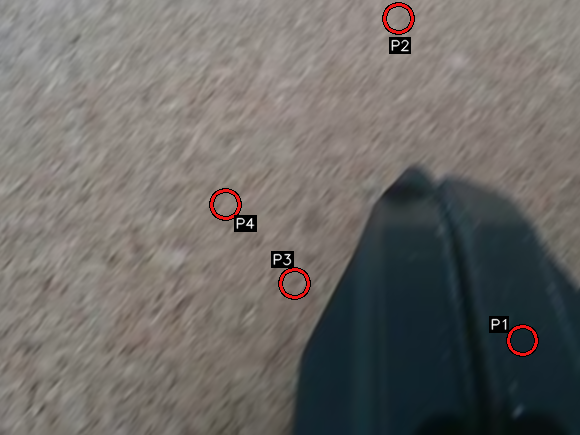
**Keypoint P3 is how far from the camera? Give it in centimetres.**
10.3 cm from the camera.

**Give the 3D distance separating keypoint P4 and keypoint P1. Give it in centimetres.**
I get 5.9 cm.

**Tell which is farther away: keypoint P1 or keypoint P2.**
My answer is keypoint P2.

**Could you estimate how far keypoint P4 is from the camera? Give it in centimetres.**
Close to 11.3 cm.

